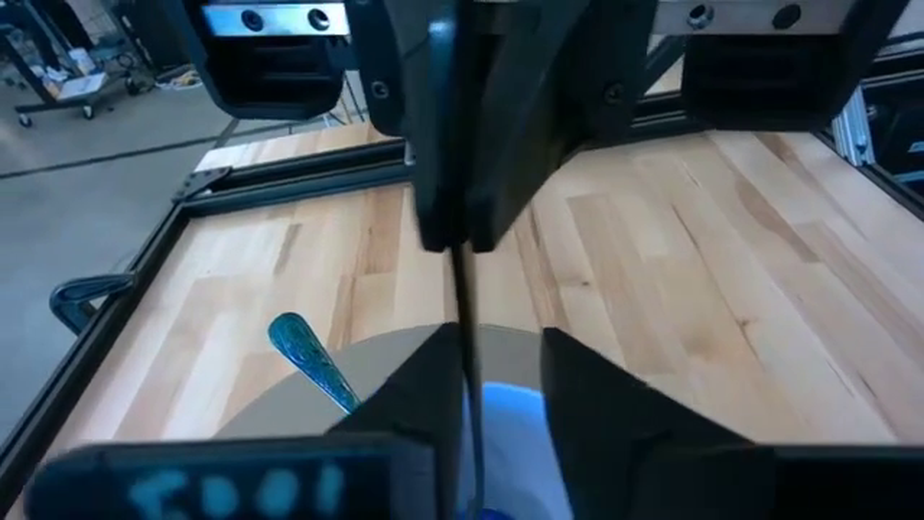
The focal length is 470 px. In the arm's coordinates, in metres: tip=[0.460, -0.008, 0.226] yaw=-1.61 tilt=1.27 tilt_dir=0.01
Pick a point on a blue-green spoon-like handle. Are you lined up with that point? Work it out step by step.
Blue-green spoon-like handle: pixel (312, 358)
Spot straight below the gripper: (509, 346)
Error right in the image ≈ -0.104 m
Error up in the image ≈ 0.085 m (measured in the arm's xy plane; from this camera angle, the point appears below the landing spot)
Image right, in the arm's axes = (cos(yaw), sin(yaw)) = (cos(-1.61), sin(-1.61)) = (-0.039, -0.999)
Image up, in the arm's axes = (-sin(yaw), cos(yaw)) = (0.999, -0.039)
Move = error right × image right + error up × image up = -0.104 × (-0.039, -0.999) + 0.085 × (0.999, -0.039) = (0.089, 0.101) m
Target = tip + move = (0.460, -0.008) + (0.089, 0.101) = (0.549, 0.093) m
Distance to move = √(0.089² + 0.101²) = 0.135 m
Lined up (within 0.02 m)? 0.135 ≥ 0.02, so no
